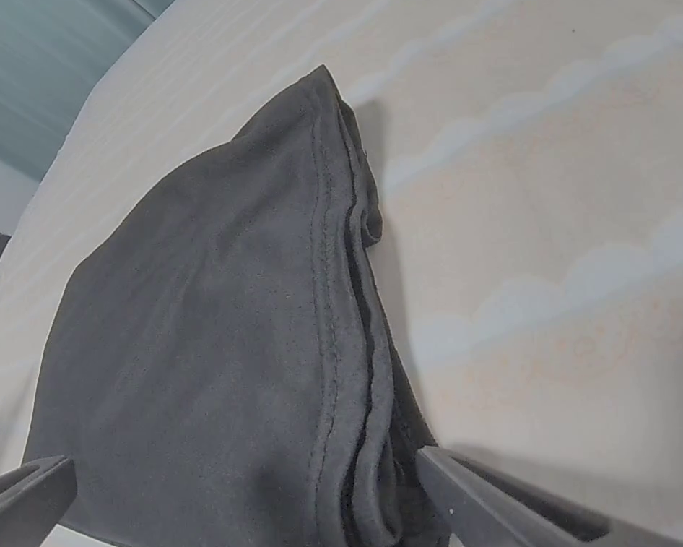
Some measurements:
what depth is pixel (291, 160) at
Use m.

0.170 m

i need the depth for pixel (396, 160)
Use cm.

16.7 cm

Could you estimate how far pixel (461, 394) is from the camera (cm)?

11.1 cm

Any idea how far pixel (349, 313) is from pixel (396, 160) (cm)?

8.0 cm

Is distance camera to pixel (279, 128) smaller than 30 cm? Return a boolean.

True

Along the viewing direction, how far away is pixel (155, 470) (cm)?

13.3 cm

